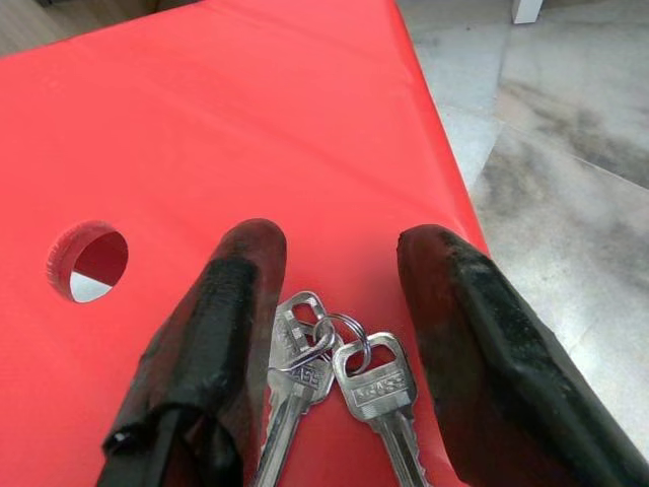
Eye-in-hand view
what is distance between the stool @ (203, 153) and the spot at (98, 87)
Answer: I get 7.4cm.
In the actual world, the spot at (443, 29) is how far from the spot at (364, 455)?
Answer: The distance is about 87.0cm.
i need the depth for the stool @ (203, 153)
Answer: Estimated at 14.7cm.
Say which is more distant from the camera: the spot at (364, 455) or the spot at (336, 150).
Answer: The spot at (336, 150).
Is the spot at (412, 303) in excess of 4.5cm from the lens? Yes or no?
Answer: yes
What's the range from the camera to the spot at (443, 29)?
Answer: Depth: 79.5cm.
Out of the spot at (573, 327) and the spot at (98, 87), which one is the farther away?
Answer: Probably the spot at (573, 327).
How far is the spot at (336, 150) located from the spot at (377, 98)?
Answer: 2.8cm
